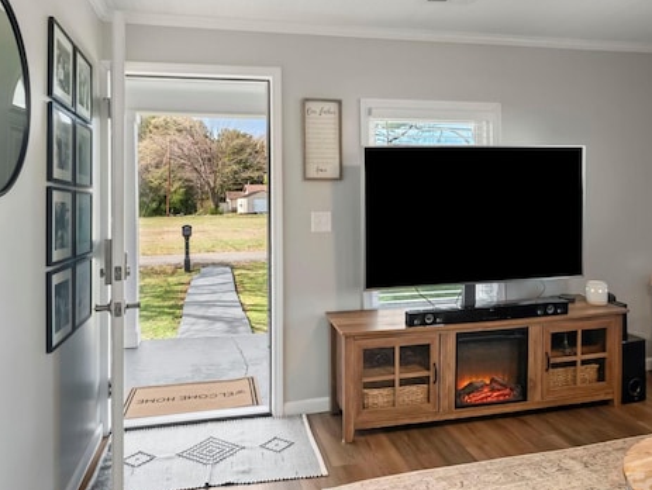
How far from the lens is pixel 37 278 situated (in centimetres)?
180

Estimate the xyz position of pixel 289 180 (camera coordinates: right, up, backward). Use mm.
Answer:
(-238, 418, -3076)

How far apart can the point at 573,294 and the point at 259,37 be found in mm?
2854

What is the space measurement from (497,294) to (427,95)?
1.51 meters

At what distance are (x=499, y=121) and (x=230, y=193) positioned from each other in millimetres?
2776

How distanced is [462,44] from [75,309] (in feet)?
9.59

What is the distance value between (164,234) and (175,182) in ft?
1.76

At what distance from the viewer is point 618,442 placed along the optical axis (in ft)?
9.03

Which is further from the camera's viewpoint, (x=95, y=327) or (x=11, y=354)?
(x=95, y=327)

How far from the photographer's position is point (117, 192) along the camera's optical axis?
1.92 m

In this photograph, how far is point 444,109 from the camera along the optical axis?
331cm

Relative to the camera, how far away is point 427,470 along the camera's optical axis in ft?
8.16

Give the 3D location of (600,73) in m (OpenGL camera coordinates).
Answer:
(2.06, 1.29, -3.55)

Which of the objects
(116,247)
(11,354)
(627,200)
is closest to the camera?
(11,354)

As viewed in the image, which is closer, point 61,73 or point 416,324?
point 61,73

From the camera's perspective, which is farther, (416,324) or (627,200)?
(627,200)

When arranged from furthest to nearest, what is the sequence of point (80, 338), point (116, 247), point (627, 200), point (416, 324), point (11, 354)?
point (627, 200) → point (416, 324) → point (80, 338) → point (116, 247) → point (11, 354)

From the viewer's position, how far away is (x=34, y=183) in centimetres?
176

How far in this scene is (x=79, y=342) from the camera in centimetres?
240

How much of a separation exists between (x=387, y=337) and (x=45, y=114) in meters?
2.03

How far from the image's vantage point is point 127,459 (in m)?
2.63

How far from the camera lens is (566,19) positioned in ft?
10.00

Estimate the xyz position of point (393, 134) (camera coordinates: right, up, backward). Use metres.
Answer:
(0.46, 0.77, -3.27)
